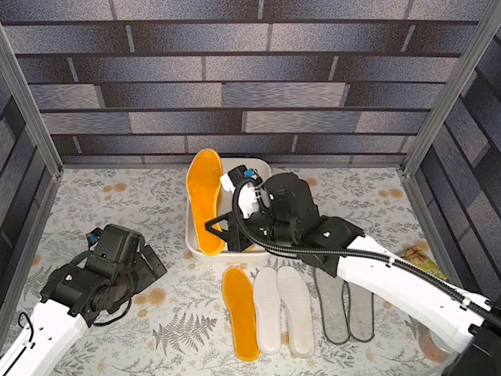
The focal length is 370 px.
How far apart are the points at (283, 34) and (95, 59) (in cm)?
50.0
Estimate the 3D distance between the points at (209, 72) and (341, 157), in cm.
55.2
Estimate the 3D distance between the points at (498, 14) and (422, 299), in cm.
78.7
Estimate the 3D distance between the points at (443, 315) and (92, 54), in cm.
95.6
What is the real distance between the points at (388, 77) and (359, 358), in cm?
74.6
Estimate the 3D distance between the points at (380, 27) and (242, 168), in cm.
58.4
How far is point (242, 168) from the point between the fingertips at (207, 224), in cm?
14.2
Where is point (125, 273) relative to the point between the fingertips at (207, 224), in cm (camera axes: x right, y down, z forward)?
-13.8, 7.7, -10.5
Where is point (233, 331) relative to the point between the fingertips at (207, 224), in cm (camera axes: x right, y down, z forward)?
6.0, 26.4, 14.6
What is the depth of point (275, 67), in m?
1.012
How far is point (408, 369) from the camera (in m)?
0.833
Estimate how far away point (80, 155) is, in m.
1.242
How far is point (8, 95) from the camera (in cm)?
100.8
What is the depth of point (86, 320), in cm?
50.6
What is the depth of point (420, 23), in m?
0.911
